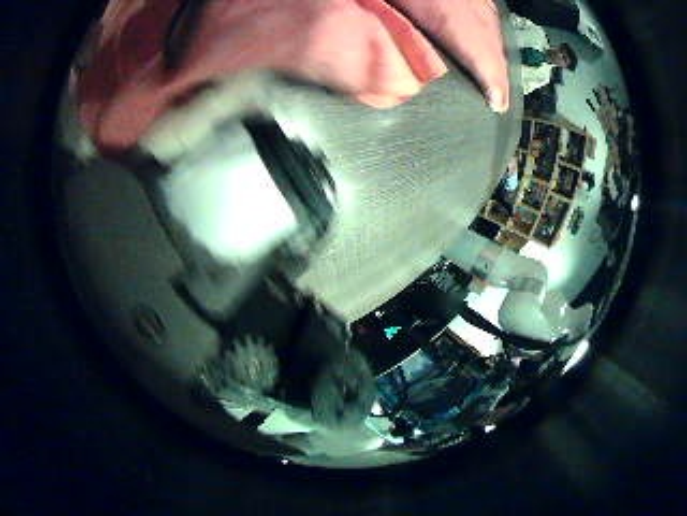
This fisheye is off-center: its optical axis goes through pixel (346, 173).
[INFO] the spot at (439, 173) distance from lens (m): 0.13
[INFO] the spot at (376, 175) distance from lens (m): 0.10
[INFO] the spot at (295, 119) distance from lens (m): 0.07
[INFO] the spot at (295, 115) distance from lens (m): 0.07
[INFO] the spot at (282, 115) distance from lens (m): 0.06
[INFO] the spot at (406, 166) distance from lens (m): 0.11
